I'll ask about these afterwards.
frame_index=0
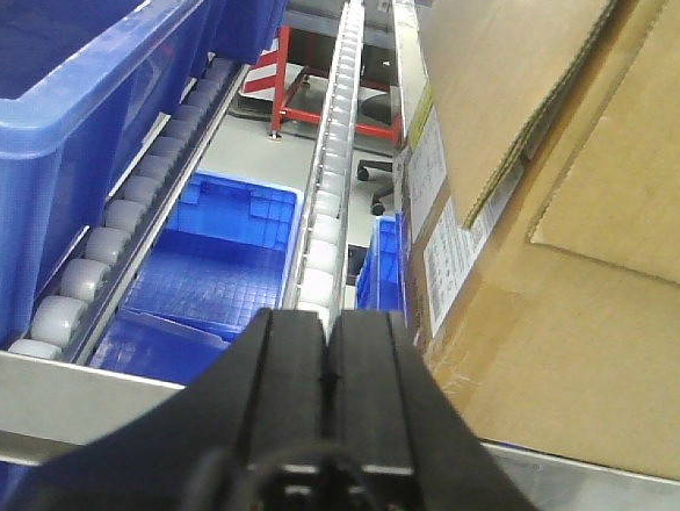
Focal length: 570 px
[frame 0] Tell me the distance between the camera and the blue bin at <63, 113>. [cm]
about 20.6 centimetres
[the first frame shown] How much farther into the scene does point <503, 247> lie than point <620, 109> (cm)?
about 4.5 centimetres
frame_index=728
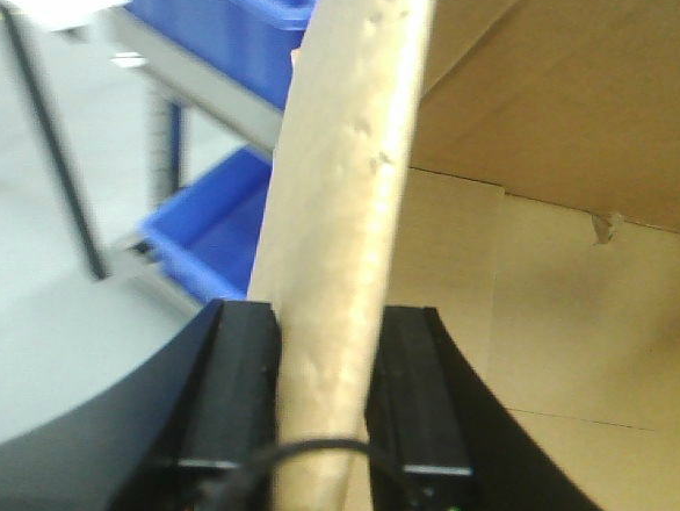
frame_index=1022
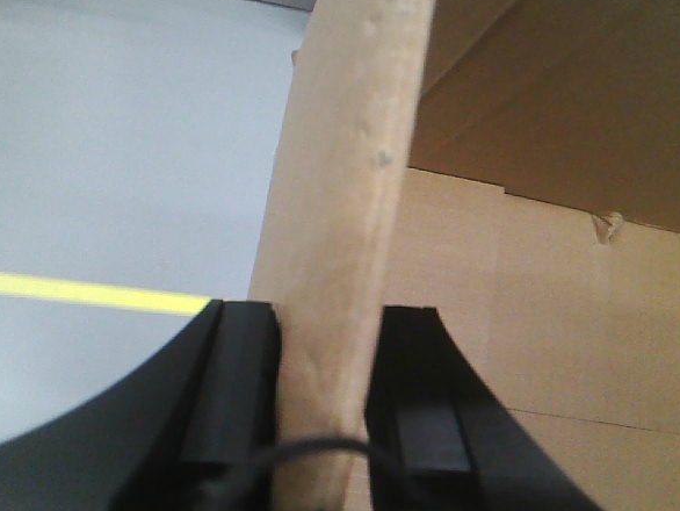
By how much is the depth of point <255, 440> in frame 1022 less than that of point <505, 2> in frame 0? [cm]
23.1 centimetres
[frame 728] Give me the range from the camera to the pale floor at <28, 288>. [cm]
about 134.3 centimetres
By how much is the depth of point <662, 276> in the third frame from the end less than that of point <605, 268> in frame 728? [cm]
13.1 centimetres
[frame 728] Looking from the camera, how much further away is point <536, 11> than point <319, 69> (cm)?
about 6.3 centimetres
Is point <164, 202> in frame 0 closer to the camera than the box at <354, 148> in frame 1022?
no
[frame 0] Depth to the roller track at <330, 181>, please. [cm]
about 51.3 centimetres
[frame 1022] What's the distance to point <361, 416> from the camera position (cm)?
about 7.7 centimetres
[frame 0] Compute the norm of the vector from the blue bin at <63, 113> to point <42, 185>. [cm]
about 5.6 centimetres
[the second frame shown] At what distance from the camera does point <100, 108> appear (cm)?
about 175.9 centimetres
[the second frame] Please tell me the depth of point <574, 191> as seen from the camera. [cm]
about 34.9 centimetres
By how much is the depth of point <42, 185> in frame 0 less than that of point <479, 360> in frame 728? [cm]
9.0 centimetres
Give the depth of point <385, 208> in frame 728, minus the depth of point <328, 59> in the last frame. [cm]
-3.2 centimetres
